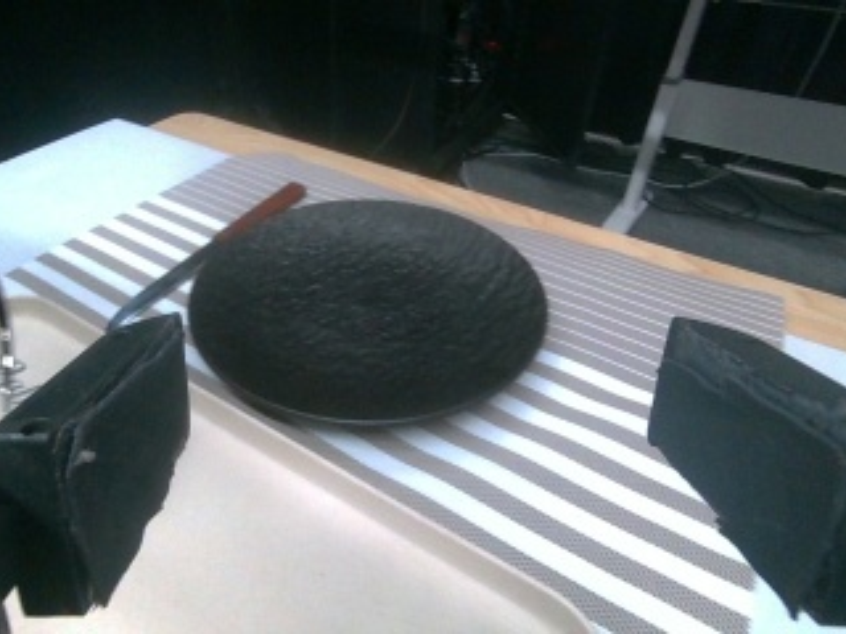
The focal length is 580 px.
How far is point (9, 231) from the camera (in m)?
0.433
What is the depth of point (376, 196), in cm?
48.4
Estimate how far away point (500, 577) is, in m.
0.221
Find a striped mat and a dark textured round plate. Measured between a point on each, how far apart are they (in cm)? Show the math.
Striped mat: pixel (622, 397), depth ≈ 30.5 cm
Dark textured round plate: pixel (368, 307), depth ≈ 35.0 cm
Offset in the image plane ≈ 14.3 cm
Depth offset = 35.0 − 30.5 = 4.5 cm
Distance = √(offset in the image plane² + depth offset²) = √(14.3² + 4.5²) = 15.0 cm
